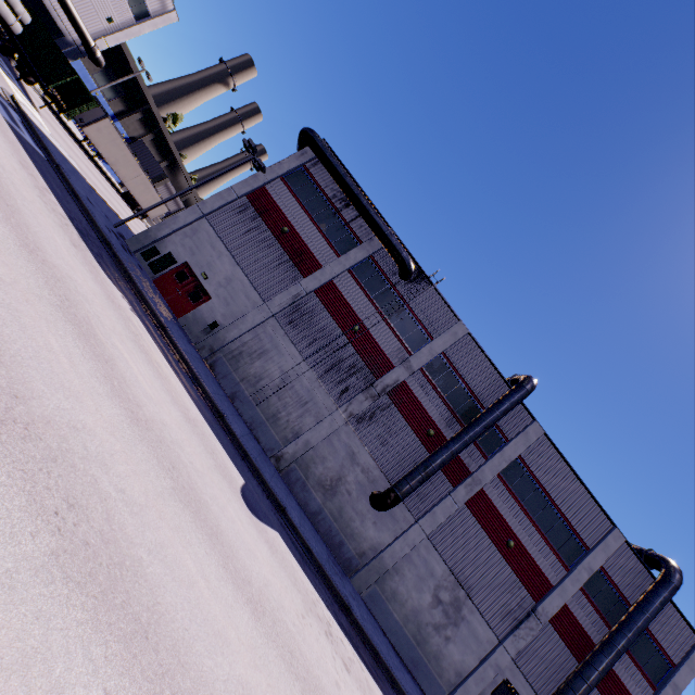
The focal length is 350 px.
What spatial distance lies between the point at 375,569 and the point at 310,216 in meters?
22.1

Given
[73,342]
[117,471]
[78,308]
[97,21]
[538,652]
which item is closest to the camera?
[117,471]

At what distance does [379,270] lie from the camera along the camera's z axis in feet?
76.6

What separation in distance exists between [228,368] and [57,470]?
16385 millimetres

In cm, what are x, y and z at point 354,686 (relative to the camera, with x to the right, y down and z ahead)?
(21, 1003, 1027)

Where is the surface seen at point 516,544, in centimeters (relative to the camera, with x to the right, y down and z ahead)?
(1017, 1188, 2094)

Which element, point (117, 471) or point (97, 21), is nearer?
point (117, 471)

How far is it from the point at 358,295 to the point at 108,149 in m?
32.6

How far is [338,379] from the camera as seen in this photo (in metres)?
21.6

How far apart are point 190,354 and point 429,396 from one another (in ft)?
46.6

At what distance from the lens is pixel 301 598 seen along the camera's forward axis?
10.8 metres

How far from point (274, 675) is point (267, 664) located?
0.23 m

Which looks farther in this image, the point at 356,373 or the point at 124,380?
the point at 356,373

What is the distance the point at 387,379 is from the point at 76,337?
16.5 metres

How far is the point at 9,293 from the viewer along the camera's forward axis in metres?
6.48

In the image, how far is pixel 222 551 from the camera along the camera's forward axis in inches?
311

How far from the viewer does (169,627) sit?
4.92m

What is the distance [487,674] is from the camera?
19172mm

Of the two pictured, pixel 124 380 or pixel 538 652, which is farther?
pixel 538 652

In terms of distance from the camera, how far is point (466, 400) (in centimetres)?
2247

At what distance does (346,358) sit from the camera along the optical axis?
21.9 m

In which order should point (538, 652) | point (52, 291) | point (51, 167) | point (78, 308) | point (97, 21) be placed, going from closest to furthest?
point (52, 291) → point (78, 308) → point (51, 167) → point (538, 652) → point (97, 21)

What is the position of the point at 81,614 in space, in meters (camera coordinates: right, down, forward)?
(-2.92, 2.94, 3.83)
